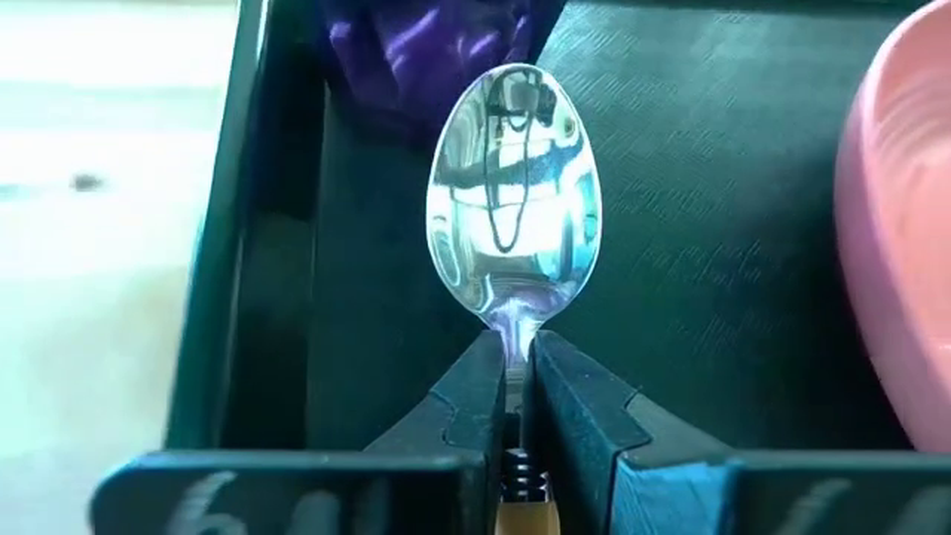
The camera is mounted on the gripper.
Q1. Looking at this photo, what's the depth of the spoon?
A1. roughly 10.1 centimeters

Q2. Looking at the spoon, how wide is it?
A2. roughly 3.7 centimeters

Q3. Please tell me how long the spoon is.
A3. roughly 6.7 centimeters

